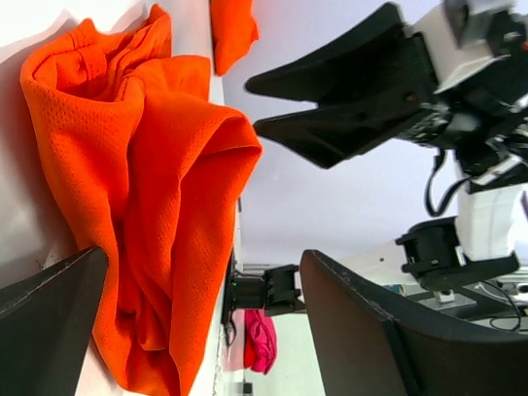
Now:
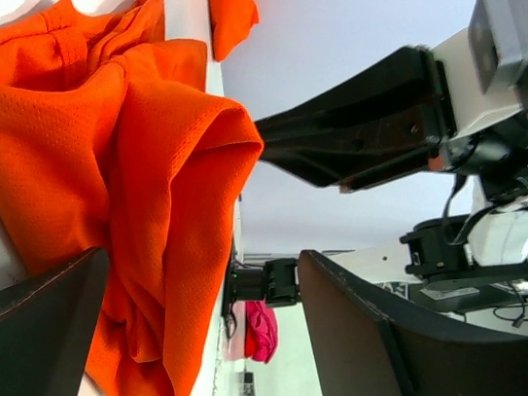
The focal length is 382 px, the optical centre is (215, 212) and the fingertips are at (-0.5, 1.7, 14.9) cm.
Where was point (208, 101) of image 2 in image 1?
[214, 110]
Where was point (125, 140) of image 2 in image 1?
[138, 144]
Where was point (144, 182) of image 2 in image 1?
[153, 181]
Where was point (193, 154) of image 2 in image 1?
[200, 157]
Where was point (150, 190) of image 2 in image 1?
[162, 188]
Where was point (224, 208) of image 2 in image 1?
[227, 206]
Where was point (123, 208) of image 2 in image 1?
[135, 205]
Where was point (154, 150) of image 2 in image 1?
[165, 152]
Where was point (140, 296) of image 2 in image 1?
[149, 288]
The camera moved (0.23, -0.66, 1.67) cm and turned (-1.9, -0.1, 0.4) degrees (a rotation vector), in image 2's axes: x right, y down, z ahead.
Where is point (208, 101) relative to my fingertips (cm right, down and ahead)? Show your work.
Same point in image 1: (214, 110)
Lens distortion: small
With the camera's turn undone = (214, 110) rotated by (1.9, 0.1, -0.4) degrees = (214, 96)
Shift in x = 214 - 208 = 6 px, too small to triangulate
Depth ~ 13.7 cm
Right of the camera = (x - centre x) * depth / focal length = (208 - 215) * 13.7 / 382 = -0.3 cm
Down from the camera = (y - centre y) * depth / focal length = (101 - 212) * 13.7 / 382 = -4.0 cm
From the fingertips = (right, down, depth) - fingertips = (-0.3, -4.0, 13.7) - (-0.5, 1.7, 14.9) = (0.2, -5.7, -1.2) cm
Is that point where the fingertips would close? no
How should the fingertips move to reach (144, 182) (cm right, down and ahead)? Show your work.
Same point in image 1: (153, 181)
Lens distortion: small, but the parallax is too slight for a reliable depth
Depth ~ 14.1 cm
Right of the camera = (x - centre x) * depth / focal length = (144 - 215) * 14.1 / 382 = -2.6 cm
Down from the camera = (y - centre y) * depth / focal length = (182 - 212) * 14.1 / 382 = -1.1 cm
From the fingertips = (right, down, depth) - fingertips = (-2.6, -1.1, 14.1) - (-0.5, 1.7, 14.9) = (-2.1, -2.8, -0.8) cm
Is that point where the fingertips would close? no
